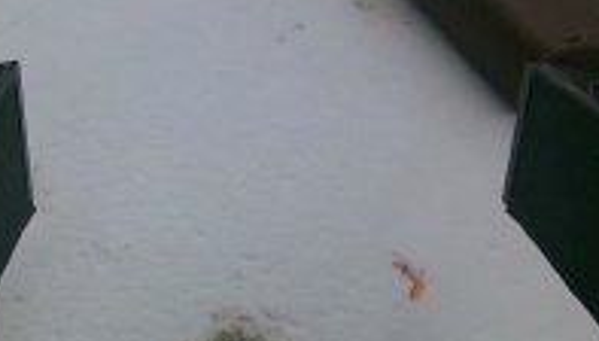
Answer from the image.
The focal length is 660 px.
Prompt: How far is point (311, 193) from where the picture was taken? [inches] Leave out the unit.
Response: 7.4

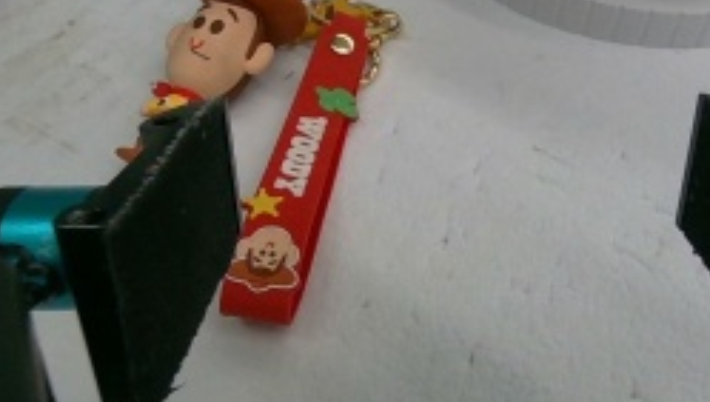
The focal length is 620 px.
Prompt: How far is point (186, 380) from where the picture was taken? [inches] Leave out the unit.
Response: 5.8

